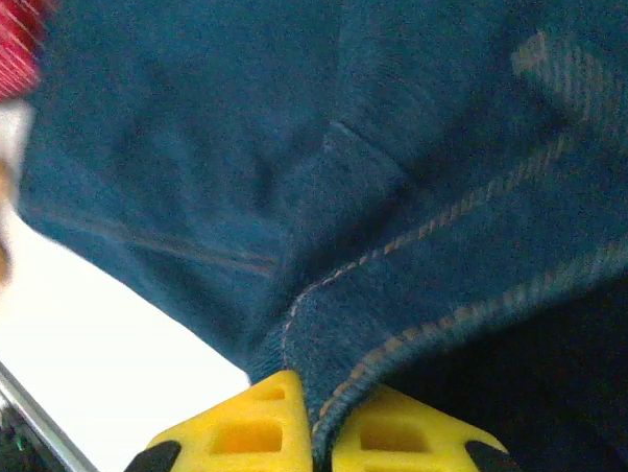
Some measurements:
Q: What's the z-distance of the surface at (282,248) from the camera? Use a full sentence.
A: The surface at (282,248) has a depth from the camera of 21.0 cm.
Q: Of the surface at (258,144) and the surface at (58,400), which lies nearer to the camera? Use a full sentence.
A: For the surface at (258,144) versus the surface at (58,400), closer to the camera is the surface at (258,144).
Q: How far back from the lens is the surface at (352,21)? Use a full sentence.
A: The camera is separated from the surface at (352,21) by 18.7 cm.
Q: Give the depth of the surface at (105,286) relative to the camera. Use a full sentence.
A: The surface at (105,286) has a depth from the camera of 37.7 cm.
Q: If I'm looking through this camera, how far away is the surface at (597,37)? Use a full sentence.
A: The distance between the lens and the surface at (597,37) is 14.3 cm.
